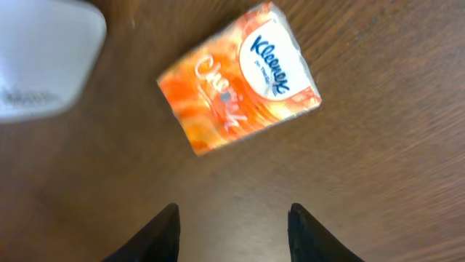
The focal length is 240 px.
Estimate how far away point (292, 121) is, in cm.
14.6
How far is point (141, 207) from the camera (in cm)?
21.3
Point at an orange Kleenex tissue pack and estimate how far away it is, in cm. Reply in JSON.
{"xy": [237, 86], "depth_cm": 12.3}
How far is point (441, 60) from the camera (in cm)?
11.5
